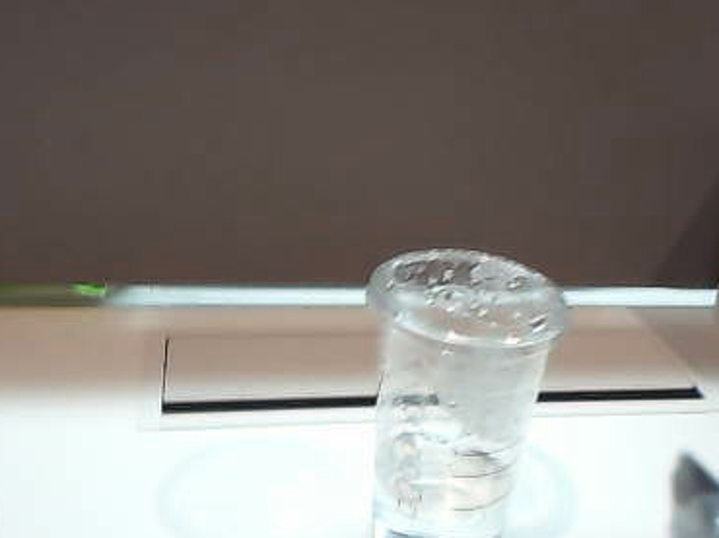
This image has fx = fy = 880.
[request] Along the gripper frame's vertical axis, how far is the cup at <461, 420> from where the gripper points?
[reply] 22.7 centimeters down
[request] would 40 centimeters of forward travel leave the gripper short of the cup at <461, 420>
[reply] no
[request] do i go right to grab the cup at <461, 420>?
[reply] yes
